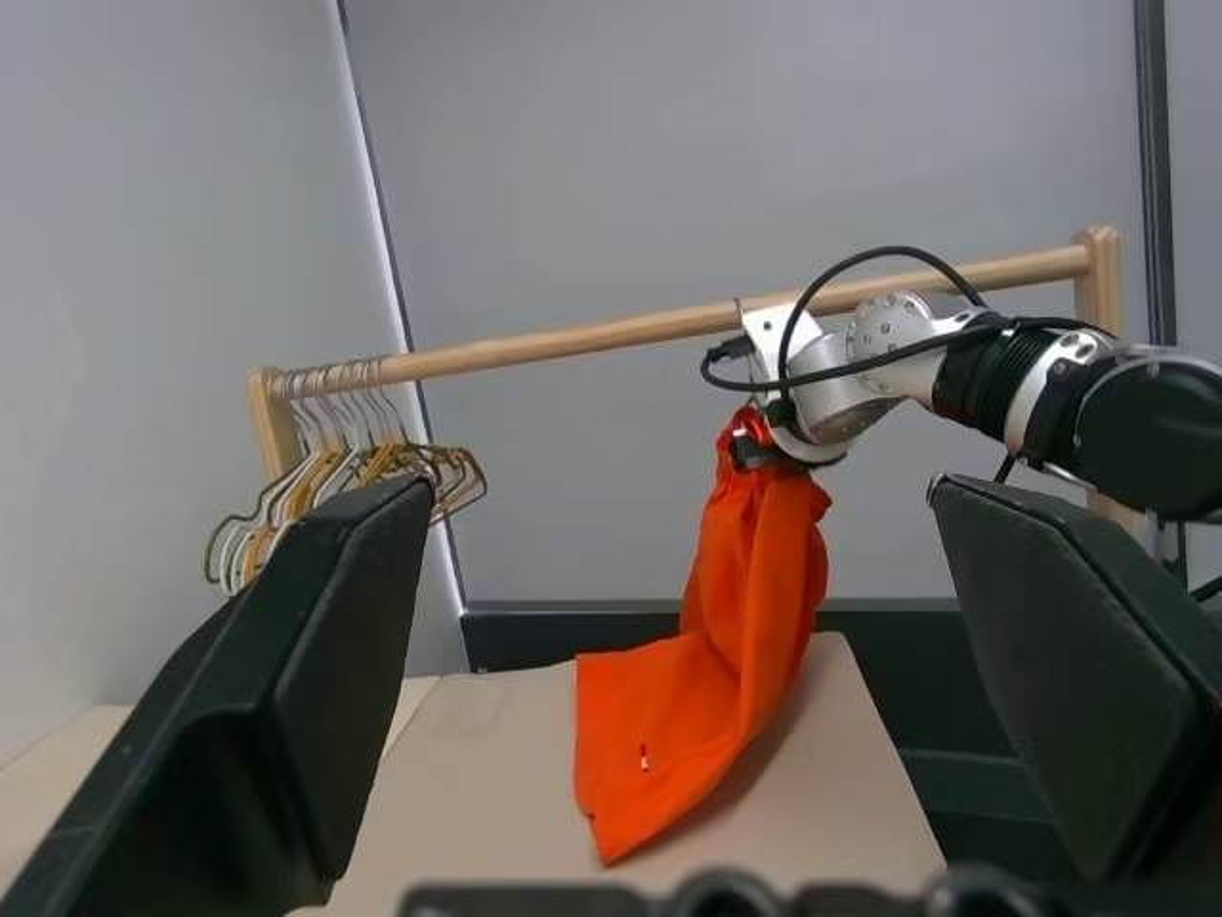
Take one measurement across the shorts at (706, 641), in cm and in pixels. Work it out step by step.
Physical size ≈ 28.5 cm
Edges: (590, 825), (811, 476)
Apparent size = √((811 − 590)² + (825 − 476)²) = 413 px
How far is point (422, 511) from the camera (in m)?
0.100
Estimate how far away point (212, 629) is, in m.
0.067
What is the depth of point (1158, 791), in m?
0.063
